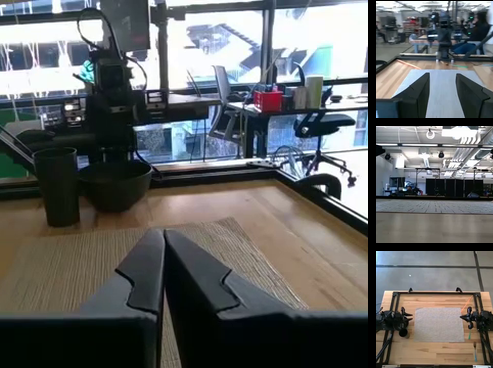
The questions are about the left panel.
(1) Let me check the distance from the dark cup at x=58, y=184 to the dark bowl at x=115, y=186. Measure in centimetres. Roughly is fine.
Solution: 10 centimetres
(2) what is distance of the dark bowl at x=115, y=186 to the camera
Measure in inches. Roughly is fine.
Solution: 23 inches
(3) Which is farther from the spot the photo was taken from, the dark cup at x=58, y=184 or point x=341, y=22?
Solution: Point x=341, y=22
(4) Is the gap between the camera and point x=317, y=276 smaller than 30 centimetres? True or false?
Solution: False
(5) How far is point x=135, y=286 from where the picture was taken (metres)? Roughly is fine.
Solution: 0.07 metres
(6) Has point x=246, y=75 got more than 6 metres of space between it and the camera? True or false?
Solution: False
